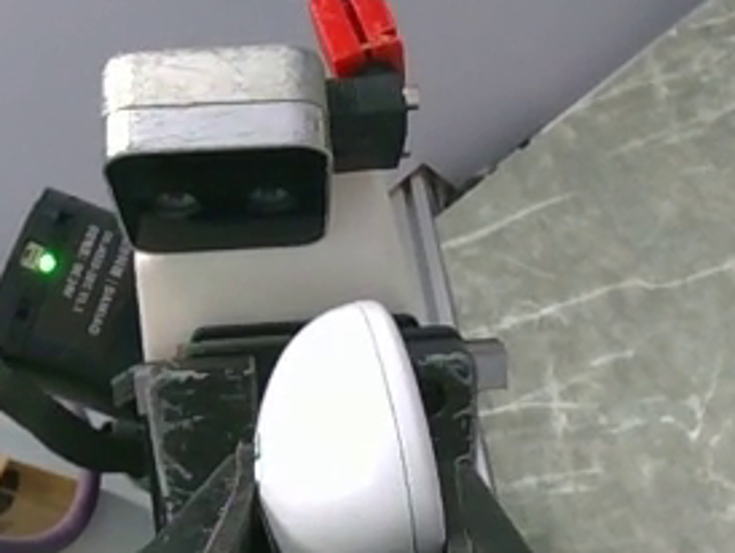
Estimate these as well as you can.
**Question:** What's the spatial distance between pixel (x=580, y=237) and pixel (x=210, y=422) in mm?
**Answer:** 455

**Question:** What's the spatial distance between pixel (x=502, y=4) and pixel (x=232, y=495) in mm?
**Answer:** 593

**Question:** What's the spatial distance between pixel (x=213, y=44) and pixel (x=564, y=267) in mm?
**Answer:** 260

